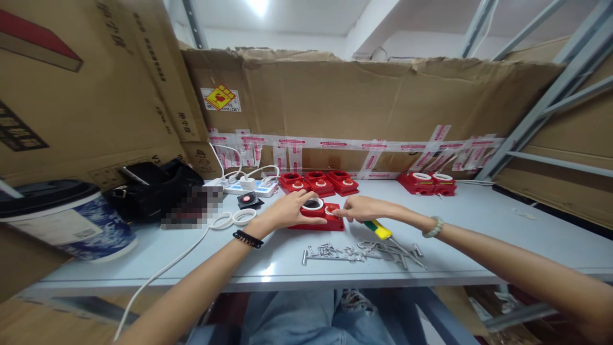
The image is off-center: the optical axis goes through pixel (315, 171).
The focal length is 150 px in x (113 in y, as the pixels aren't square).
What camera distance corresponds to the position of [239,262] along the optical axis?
239mm

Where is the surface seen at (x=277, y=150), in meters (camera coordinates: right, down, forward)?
(-0.126, -0.093, 0.500)

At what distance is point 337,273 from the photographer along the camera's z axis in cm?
25.5

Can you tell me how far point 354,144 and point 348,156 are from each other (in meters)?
0.061

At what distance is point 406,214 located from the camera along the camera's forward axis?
0.228m

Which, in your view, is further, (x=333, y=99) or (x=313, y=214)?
(x=333, y=99)

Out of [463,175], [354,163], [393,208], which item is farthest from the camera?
[463,175]

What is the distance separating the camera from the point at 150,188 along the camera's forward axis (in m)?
0.337

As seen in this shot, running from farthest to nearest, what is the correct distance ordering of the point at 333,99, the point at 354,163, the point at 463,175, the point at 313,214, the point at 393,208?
the point at 463,175 > the point at 354,163 > the point at 333,99 > the point at 313,214 > the point at 393,208

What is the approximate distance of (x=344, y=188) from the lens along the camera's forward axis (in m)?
0.470

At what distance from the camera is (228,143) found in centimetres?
50.4

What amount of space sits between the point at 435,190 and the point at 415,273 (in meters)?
0.367

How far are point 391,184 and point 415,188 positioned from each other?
3.29 inches

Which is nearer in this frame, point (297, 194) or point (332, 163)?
point (297, 194)

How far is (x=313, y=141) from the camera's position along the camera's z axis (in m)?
0.476

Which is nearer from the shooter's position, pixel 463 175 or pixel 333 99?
pixel 333 99

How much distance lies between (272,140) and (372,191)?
403 millimetres

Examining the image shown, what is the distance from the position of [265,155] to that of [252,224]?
1.053 ft

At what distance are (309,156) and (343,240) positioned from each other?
333 mm

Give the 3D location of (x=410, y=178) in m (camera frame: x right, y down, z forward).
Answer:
(0.328, 0.034, 0.523)

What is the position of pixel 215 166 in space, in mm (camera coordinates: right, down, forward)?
(-359, -25, 540)

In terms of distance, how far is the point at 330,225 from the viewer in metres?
0.329

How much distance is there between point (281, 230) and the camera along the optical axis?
34.2 centimetres
